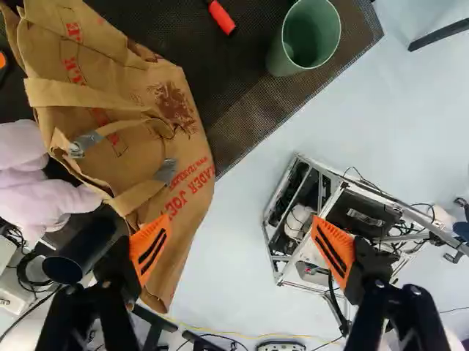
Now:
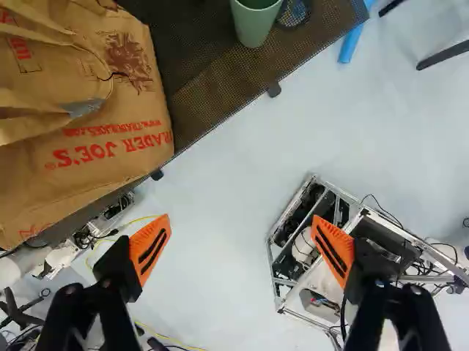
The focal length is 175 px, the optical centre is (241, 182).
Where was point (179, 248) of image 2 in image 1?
[200, 249]
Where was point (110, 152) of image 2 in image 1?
[183, 199]
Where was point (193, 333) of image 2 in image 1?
[223, 319]
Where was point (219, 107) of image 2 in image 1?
[252, 133]
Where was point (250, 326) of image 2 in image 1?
[274, 305]
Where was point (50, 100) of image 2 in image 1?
[146, 174]
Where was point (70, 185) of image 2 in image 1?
[176, 241]
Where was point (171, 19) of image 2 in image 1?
[202, 57]
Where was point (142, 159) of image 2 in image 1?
[203, 197]
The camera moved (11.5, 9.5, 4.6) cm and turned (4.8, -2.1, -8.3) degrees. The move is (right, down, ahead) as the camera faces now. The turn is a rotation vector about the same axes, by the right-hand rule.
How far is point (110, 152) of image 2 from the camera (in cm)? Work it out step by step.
Match in image 1: (183, 199)
Lens distortion: small
Corrected for the turn = (183, 199) rotated by (-4.8, 2.1, 8.3) degrees = (187, 205)
Disparity in x = 187 - 110 = 77 px
Pixels from centre = 187 - 241 = -54 px
Depth = (focal length * move right - pixels from centre * move ahead) / disparity = (175 * 11.5 - (-54) * 4.6) / 77 = (2012.5 - (-248.4)) / 77 = 2260.9 / 77 = 29.4 cm
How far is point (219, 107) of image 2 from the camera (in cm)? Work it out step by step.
Match in image 1: (252, 133)
Lens distortion: small
Corrected for the turn = (252, 133) rotated by (-4.8, 2.1, 8.3) degrees = (264, 151)
Disparity in x = 264 - 219 = 45 px
Pixels from centre = 264 - 241 = 23 px
Depth = (focal length * move right - pixels from centre * move ahead) / disparity = (175 * 11.5 - 23 * 4.6) / 45 = (2012.5 - 105.8) / 45 = 1906.7 / 45 = 42.4 cm
